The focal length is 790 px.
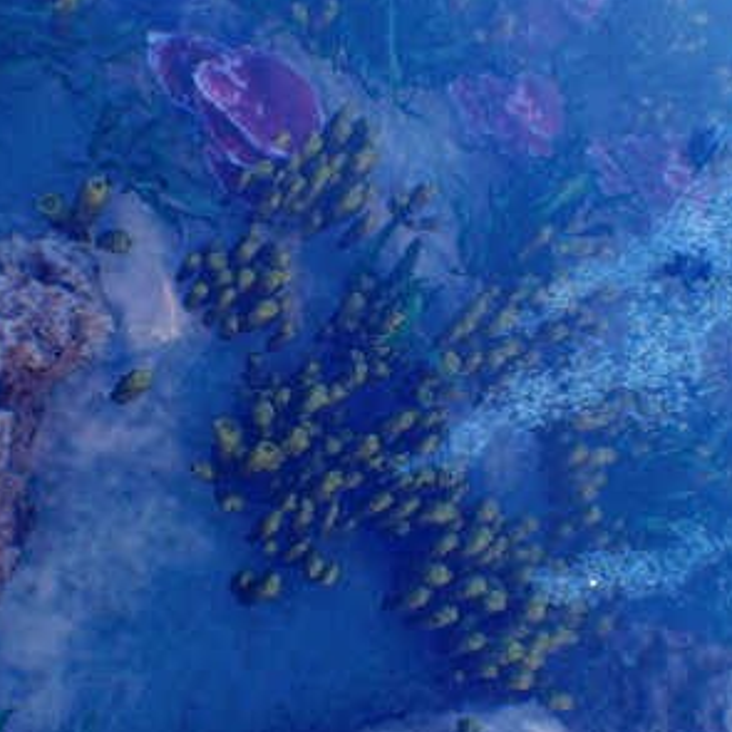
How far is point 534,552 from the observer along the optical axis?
21.4 ft

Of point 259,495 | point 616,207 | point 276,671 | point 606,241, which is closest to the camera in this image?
point 276,671

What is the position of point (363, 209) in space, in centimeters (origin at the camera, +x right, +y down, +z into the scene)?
(-2, -154, 775)

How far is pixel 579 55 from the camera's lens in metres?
9.77

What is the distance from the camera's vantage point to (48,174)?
6.02 meters

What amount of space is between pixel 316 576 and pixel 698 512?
4.19 meters

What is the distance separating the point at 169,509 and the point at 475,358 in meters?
3.06

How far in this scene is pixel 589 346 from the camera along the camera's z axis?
8.87 m

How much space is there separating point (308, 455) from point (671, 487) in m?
3.76

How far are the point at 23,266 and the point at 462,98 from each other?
5.87 m

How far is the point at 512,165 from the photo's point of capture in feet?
29.5

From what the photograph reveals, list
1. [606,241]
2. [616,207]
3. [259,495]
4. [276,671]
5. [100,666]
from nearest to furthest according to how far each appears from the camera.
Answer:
[100,666]
[276,671]
[259,495]
[606,241]
[616,207]

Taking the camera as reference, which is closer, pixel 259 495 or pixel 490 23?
pixel 259 495

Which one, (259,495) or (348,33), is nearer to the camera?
(259,495)

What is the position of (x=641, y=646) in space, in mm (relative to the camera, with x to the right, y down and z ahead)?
(2314, 2344, 6683)

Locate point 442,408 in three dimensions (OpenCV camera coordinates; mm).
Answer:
(681, 365, 6973)

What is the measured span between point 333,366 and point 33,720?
3.41m

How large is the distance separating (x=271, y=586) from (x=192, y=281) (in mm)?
2520

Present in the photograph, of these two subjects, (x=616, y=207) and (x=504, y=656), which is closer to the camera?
(x=504, y=656)

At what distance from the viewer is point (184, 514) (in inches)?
221

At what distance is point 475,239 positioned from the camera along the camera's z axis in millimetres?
8517

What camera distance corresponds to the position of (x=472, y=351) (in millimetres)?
7169

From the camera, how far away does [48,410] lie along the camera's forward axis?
537 cm
